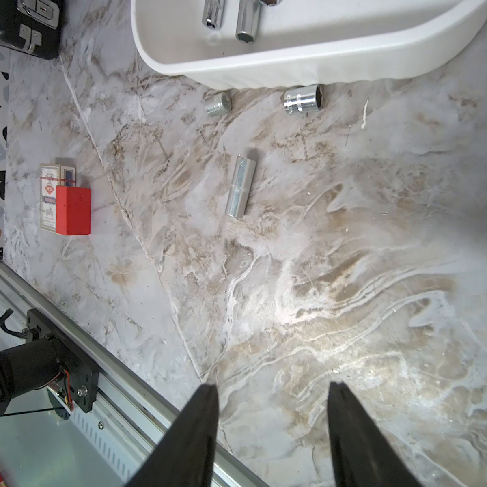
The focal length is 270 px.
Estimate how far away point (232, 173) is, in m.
0.254
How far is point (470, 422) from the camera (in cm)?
17.4
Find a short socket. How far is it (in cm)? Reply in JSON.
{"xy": [217, 104], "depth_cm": 24.1}
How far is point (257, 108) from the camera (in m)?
0.237
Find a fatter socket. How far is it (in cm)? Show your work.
Location: (301, 99)
Edge pixels: (283, 103), (321, 96)
Size in pixels = √((321 - 283)² + (103 - 96)²) = 39 px
Actual size ≈ 2.9 cm
Depth = focal length × actual size / size in pixels = 270 × 2.9 / 39 = 20.1 cm
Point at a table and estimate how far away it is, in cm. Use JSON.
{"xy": [354, 274], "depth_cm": 20.4}
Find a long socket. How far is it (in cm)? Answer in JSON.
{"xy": [241, 186], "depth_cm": 23.4}
